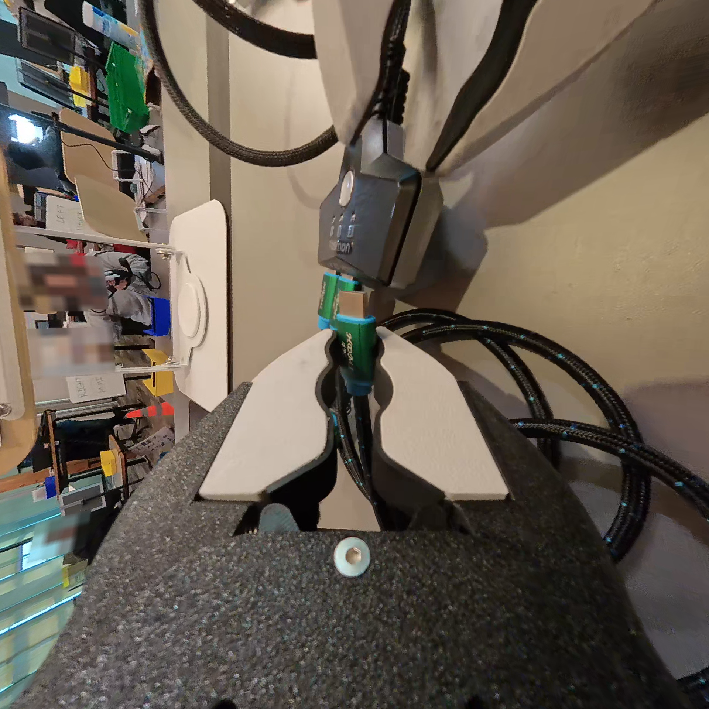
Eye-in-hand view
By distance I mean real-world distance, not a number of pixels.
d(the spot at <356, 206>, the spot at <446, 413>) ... 0.09 metres.
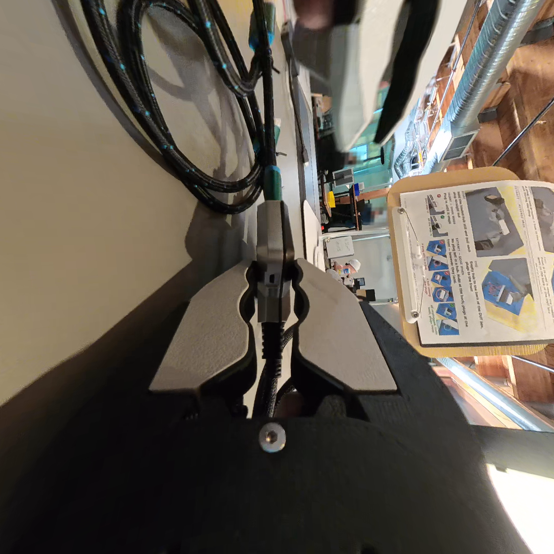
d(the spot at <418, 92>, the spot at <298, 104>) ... 0.38 metres.
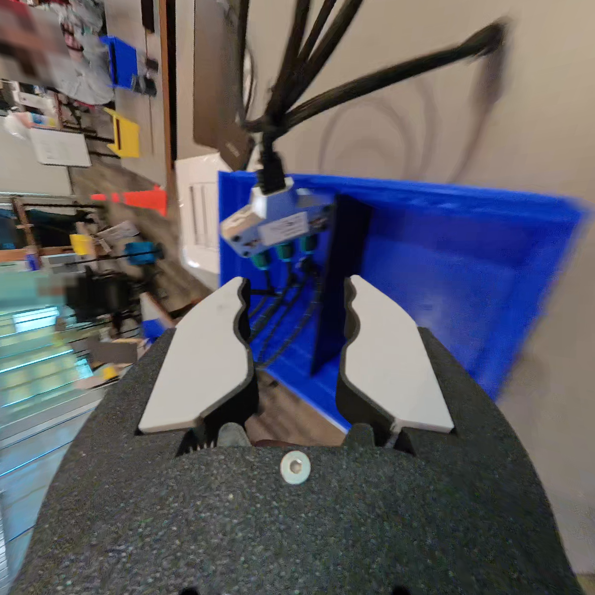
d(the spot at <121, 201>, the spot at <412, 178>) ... 3.57 metres.
